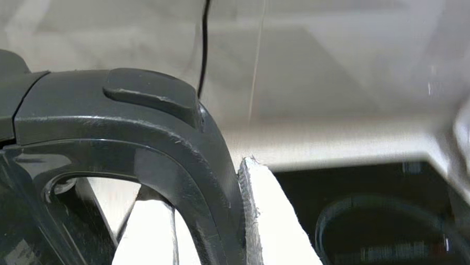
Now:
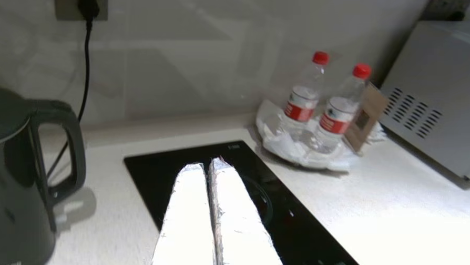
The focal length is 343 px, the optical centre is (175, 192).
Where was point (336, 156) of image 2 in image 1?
out of view
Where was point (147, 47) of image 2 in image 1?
[292, 20]
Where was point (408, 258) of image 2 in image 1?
out of view
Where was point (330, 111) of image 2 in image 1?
out of view
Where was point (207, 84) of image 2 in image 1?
[379, 71]
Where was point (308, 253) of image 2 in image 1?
out of view
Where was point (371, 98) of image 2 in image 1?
out of view
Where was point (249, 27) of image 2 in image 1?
out of view
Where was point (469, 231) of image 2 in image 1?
out of view
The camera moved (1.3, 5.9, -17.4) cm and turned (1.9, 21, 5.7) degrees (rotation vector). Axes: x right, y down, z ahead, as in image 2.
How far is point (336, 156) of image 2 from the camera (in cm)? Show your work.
Same point in image 1: out of view, so can't triangulate
Depth by eye ≈ 81.8 cm
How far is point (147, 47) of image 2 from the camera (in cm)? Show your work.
Same point in image 1: (292, 20)
Lens distortion: small
Corrected for the turn = (292, 20) rotated by (-1.9, -21, -5.7) degrees = (146, 37)
Disparity in y = 37 − 47 = -10 px
Pixels from centre = 37 − 192 = -155 px
Depth = (focal length × move down − pixels from centre × move ahead) / disparity = (343 × 5.9 − (-155) × (-17.4)) / (-10) = (2023.7 − 2697) / (-10) = -673.3 / (-10) = 67.3 cm
